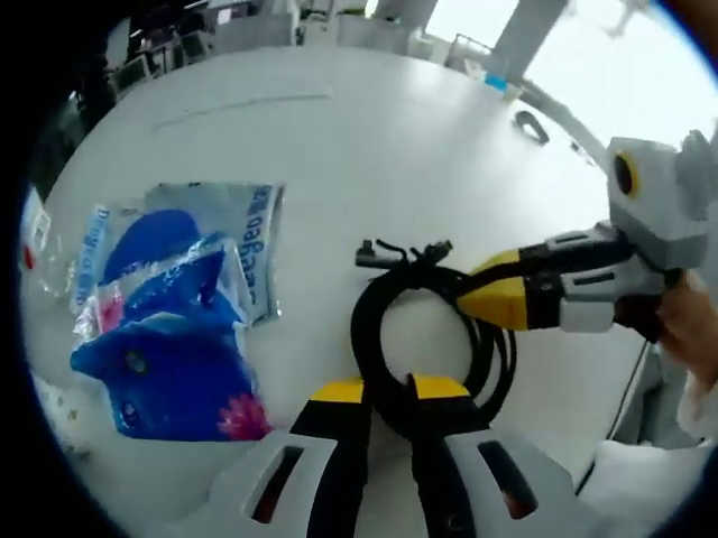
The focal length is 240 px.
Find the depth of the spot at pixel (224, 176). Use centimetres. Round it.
16 centimetres
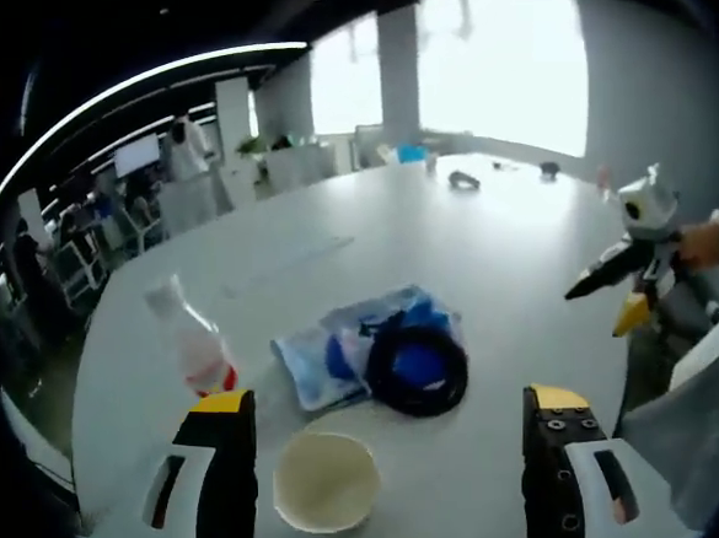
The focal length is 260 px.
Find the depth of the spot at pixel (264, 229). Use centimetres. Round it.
70 centimetres
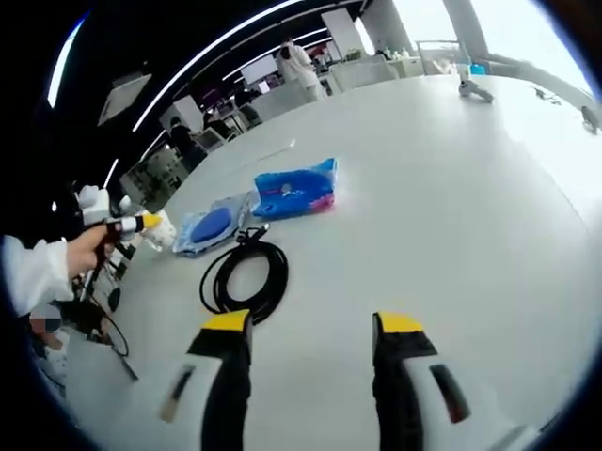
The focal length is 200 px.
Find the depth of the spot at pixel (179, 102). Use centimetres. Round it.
401 centimetres
